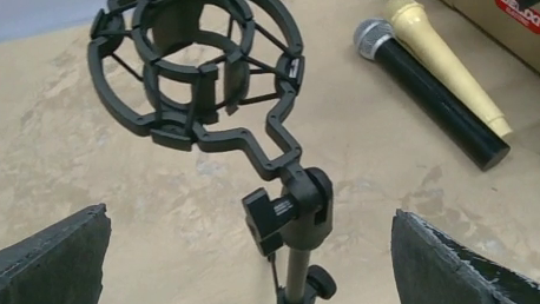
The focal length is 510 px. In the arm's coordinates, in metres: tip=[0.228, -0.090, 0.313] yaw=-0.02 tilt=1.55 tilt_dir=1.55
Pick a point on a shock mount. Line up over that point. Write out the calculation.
Shock mount: pixel (150, 14)
Going straight down, the gripper lands: below the image
Offset right in the image ≈ -0.048 m
Offset up in the image ≈ 0.106 m
Image right, in the arm's axes = (cos(yaw), sin(yaw)) = (cos(-0.02), sin(-0.02)) = (1.000, -0.020)
Image up, in the arm's axes = (-sin(yaw), cos(yaw)) = (0.020, 1.000)
Move = offset right × image right + offset up × image up = -0.048 × (1.000, -0.020) + 0.106 × (0.020, 1.000) = (-0.046, 0.107) m
New position = tip + move = (0.228, -0.090) + (-0.046, 0.107) = (0.182, 0.017) m
Length of the move = √((-0.046)² + 0.107²) = 0.116 m
Lined up already (within 0.02 m)? 0.116 ≥ 0.02, so no
